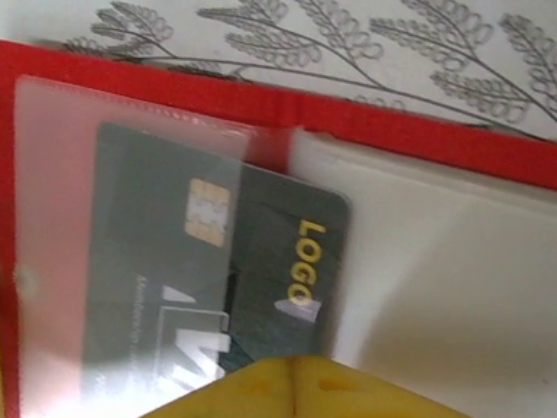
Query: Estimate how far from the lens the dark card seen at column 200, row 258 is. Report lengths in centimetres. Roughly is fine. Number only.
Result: 11
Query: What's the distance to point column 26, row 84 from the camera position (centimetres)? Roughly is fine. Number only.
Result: 12
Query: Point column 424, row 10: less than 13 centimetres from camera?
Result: Yes
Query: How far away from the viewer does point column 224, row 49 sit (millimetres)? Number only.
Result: 103
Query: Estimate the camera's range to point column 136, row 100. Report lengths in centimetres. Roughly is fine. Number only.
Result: 11
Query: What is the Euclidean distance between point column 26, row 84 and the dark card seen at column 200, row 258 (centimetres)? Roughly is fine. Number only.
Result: 5
